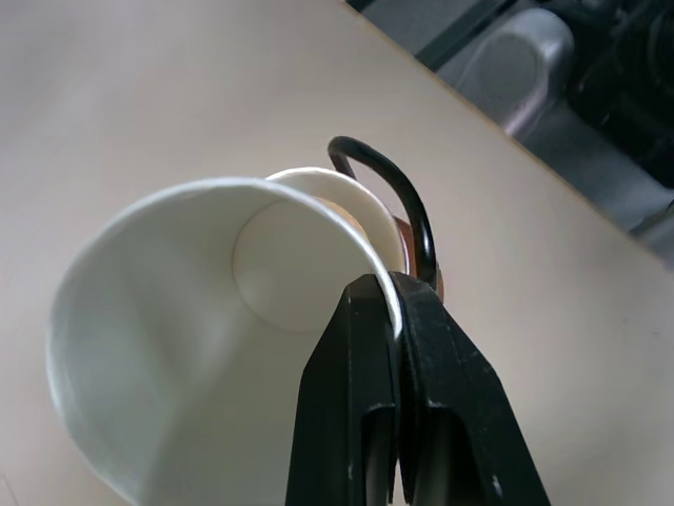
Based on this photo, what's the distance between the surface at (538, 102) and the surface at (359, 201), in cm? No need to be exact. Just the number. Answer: 30
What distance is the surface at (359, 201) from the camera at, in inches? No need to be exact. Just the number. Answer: 6
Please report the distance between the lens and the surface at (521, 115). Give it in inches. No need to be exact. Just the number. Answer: 15
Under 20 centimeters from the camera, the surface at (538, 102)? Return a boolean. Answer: false
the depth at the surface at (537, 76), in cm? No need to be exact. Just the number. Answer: 36
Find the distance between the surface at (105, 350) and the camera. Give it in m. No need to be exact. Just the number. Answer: 0.09
